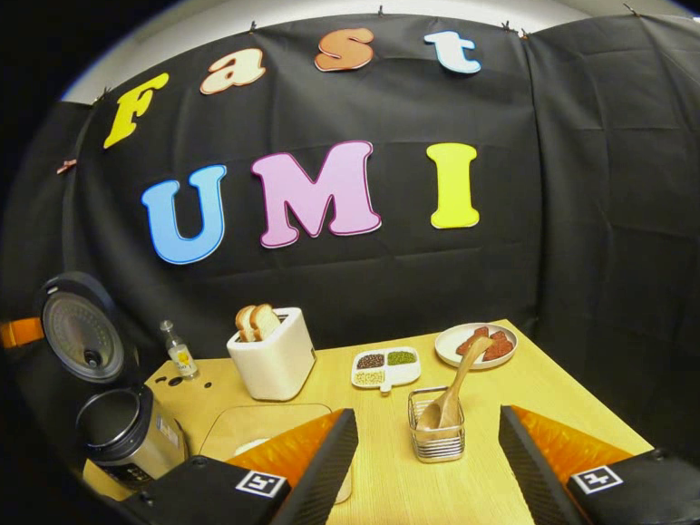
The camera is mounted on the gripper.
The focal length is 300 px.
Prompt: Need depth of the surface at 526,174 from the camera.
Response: 0.87 meters

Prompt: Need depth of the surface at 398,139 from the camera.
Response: 0.83 meters

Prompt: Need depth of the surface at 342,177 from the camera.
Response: 0.83 meters

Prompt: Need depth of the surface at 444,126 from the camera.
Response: 0.83 meters

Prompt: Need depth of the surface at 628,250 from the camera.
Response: 0.59 meters

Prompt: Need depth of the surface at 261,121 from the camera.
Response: 0.78 meters

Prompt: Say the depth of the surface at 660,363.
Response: 0.45 meters

